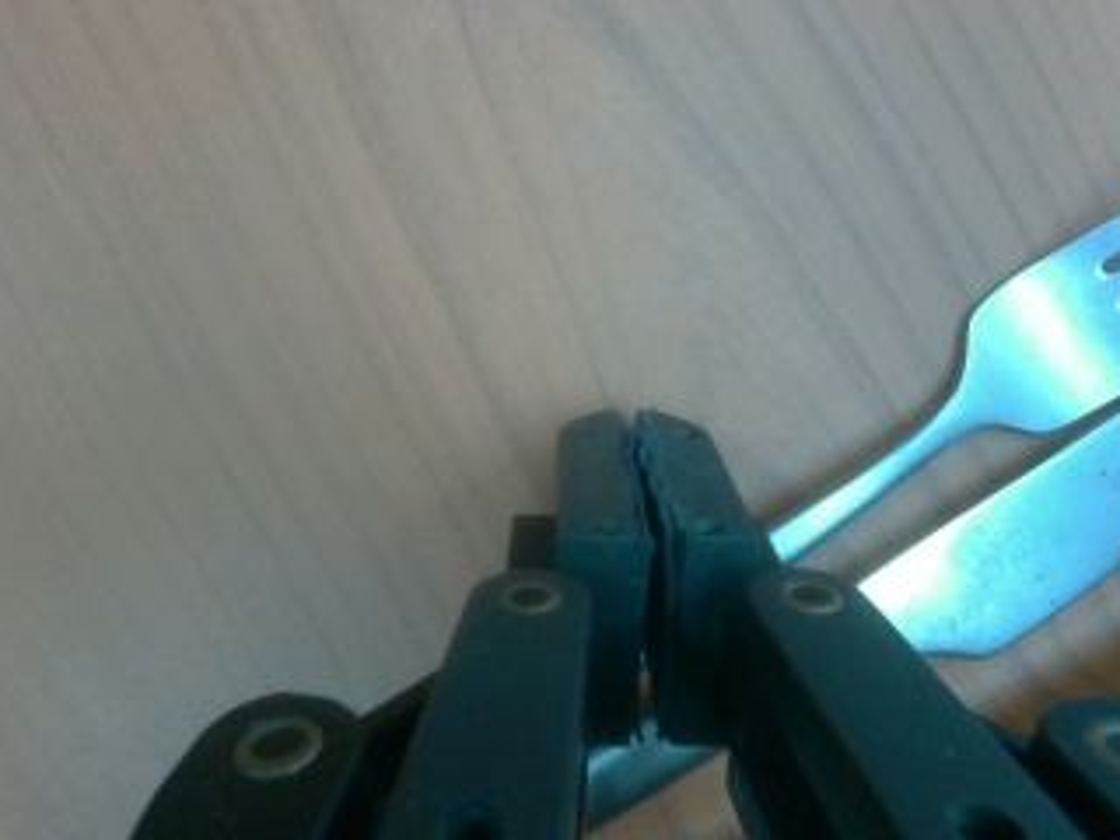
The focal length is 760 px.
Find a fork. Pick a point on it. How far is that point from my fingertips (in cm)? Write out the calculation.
Where the fingertips would meet: at (618, 464), depth ≈ 11.2 cm
Fork: at (1076, 341), depth ≈ 11.2 cm
Forward = object depth − fingertip depth = 11.2 − 11.2 = 0.0 cm
Right of the fingertips ≈ 6.8 cm
Down from the fingertips ≈ -1.8 cm
Straight-line distance = √(forward² + right² + down²) = √(0.0² + 6.8² + (-1.8)²) = 7.0 cm
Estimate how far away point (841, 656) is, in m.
0.060
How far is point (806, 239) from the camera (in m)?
0.112
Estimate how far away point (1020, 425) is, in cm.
11.3
